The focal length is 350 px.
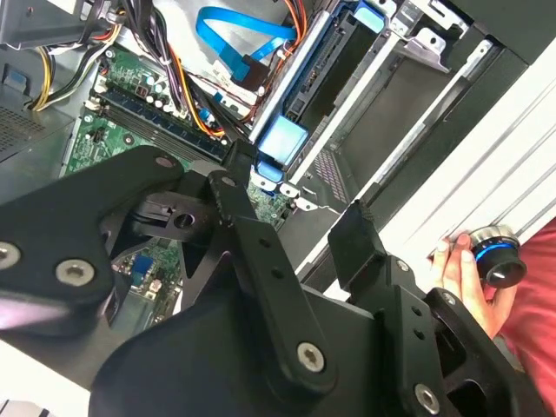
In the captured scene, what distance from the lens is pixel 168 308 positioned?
0.429 metres

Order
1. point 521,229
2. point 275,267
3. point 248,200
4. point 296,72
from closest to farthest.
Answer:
point 275,267
point 248,200
point 296,72
point 521,229

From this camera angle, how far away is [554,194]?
0.415 metres

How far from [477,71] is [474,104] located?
0.017m

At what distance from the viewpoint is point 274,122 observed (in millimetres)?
215

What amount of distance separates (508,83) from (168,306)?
0.410 metres

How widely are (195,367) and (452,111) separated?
190 mm

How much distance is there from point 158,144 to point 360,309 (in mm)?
319

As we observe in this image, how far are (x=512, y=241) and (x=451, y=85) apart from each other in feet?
1.048

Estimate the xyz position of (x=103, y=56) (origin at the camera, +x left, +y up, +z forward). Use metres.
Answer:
(0.164, 0.141, 0.323)

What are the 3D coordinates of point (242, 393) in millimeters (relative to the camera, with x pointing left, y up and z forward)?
(6, -34, 61)

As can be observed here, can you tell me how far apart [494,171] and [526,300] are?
0.939 ft

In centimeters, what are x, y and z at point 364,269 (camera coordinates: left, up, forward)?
(-3.2, -2.4, 12.7)

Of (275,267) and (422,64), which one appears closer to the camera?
(275,267)

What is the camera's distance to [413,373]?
0.073 m

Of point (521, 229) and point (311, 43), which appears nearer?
point (311, 43)

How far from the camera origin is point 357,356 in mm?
79

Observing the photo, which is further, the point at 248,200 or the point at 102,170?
the point at 248,200

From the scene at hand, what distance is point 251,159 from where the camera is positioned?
0.479 feet

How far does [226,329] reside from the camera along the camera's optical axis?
7.1cm

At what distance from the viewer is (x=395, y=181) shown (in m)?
0.213

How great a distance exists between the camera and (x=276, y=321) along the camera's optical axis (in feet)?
0.223

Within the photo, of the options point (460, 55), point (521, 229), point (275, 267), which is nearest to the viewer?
point (275, 267)
